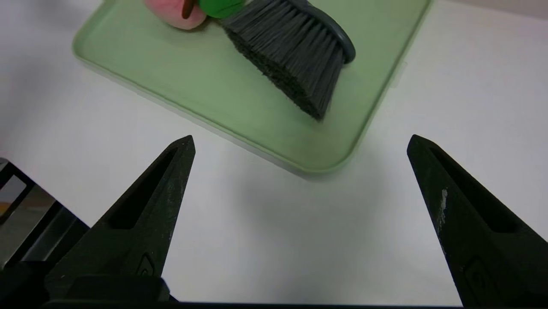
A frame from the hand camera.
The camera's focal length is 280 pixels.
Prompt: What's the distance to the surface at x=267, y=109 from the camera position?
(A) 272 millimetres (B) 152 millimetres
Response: (A) 272 millimetres

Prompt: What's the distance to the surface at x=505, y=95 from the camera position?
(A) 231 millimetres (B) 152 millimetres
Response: (A) 231 millimetres

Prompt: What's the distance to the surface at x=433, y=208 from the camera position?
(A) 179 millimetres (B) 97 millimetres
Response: (B) 97 millimetres

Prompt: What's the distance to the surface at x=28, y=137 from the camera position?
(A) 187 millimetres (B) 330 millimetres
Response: (B) 330 millimetres

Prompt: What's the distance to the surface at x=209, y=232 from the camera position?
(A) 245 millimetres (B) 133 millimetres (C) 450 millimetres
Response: (A) 245 millimetres

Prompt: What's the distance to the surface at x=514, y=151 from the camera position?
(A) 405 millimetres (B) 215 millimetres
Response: (B) 215 millimetres

